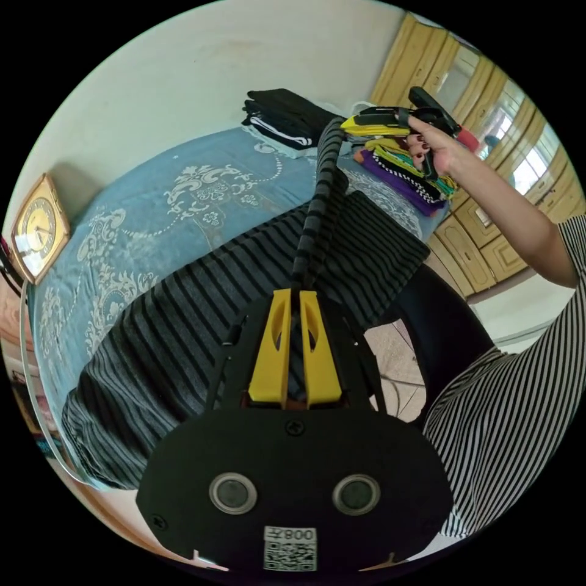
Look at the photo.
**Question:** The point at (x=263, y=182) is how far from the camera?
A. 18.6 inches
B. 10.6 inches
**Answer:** A.

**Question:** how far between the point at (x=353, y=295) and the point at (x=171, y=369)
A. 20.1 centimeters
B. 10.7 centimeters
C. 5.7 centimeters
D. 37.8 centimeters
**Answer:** D.

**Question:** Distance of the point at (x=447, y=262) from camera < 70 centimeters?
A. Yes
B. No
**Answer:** B.

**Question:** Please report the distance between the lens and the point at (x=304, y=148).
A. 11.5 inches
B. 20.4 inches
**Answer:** B.

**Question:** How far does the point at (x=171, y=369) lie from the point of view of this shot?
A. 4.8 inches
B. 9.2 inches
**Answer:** B.

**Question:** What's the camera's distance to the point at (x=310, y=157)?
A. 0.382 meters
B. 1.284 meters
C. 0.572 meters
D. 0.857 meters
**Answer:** C.

